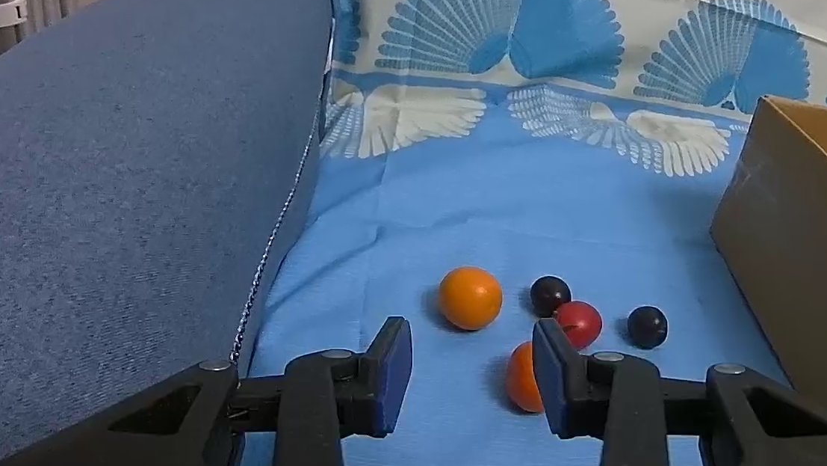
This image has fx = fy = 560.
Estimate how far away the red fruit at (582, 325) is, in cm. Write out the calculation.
Actual size ≈ 2.9 cm
Edges: (568, 302), (592, 341)
Apparent size = √((592 − 568)² + (341 − 302)²) = 46 px
Depth = focal length × actual size / apparent size = 560 × 2.9 / 46 = 35.3 cm
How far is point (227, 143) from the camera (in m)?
0.256
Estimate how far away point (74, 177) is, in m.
0.158
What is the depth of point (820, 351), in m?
0.303
